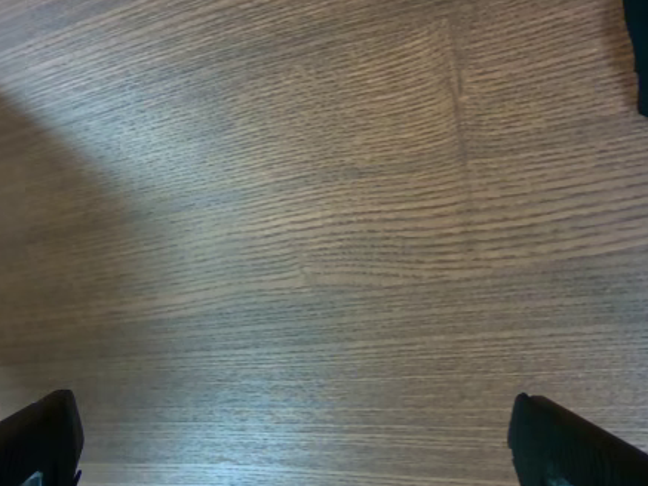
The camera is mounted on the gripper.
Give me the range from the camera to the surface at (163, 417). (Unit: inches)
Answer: 10.1 in
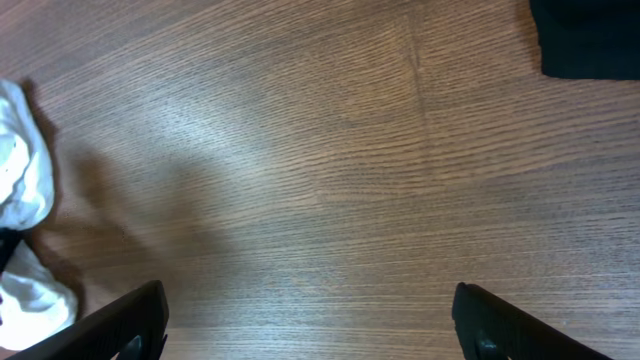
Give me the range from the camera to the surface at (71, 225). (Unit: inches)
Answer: 11.7 in
